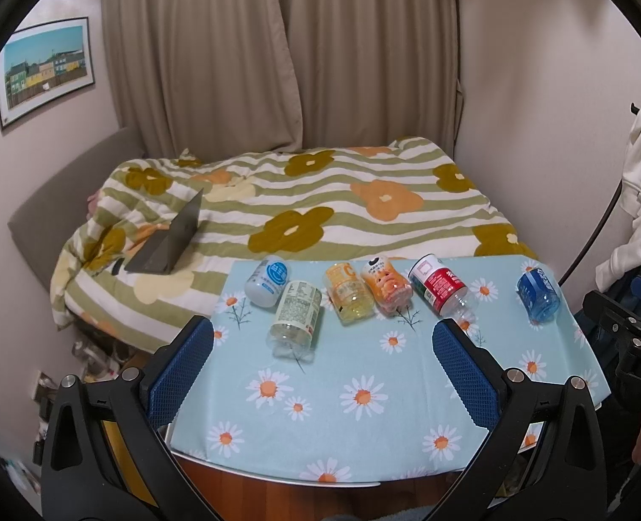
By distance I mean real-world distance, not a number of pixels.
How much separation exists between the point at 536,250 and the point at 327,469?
105.6 cm

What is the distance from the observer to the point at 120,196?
88.9cm

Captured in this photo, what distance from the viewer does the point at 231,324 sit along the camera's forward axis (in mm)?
422

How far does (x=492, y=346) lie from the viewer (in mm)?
344

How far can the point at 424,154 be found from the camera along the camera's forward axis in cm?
123.3

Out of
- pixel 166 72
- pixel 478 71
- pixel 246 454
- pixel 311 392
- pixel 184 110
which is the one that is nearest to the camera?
pixel 246 454

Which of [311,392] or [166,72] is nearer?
[311,392]

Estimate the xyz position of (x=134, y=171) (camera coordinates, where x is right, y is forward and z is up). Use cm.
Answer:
(-91.7, 99.3, 41.9)

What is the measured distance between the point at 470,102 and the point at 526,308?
4.150 ft

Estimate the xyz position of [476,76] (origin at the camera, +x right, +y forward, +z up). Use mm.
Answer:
(825, 930, 951)

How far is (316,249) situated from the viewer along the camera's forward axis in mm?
782

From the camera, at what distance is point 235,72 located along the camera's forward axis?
1.126 metres

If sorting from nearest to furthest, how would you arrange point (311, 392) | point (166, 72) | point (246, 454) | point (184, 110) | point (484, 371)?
point (484, 371), point (246, 454), point (311, 392), point (166, 72), point (184, 110)

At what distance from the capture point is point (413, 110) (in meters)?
1.387

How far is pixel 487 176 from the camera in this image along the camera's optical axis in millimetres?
1092

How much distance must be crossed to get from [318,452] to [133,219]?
1132 mm

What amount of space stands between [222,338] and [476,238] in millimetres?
685

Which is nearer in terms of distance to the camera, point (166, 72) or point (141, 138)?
point (166, 72)

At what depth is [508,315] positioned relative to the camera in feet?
1.239

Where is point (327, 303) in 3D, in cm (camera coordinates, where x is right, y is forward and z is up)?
(1.2, 44.3, -7.4)

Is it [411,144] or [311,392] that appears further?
[411,144]

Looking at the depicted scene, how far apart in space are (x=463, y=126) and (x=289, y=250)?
49.64 inches

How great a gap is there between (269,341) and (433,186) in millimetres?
974
